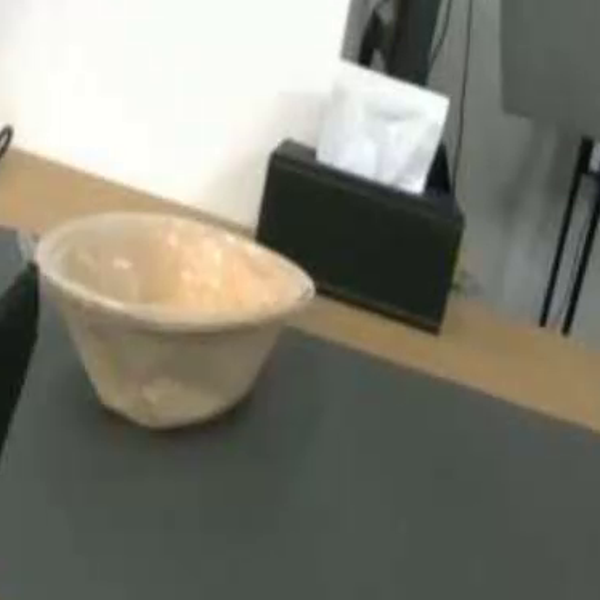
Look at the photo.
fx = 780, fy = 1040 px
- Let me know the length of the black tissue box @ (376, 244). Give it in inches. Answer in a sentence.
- At its longest, the black tissue box @ (376, 244) measures roughly 7.7 in.
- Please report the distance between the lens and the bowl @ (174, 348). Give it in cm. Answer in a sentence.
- Looking through the camera, the bowl @ (174, 348) is about 42.6 cm away.
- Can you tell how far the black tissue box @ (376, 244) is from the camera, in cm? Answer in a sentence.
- The range from the camera to the black tissue box @ (376, 244) is 77.3 cm.
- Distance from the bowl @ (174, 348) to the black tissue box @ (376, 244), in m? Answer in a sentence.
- The segment joining the black tissue box @ (376, 244) and the bowl @ (174, 348) has a length of 0.385 m.
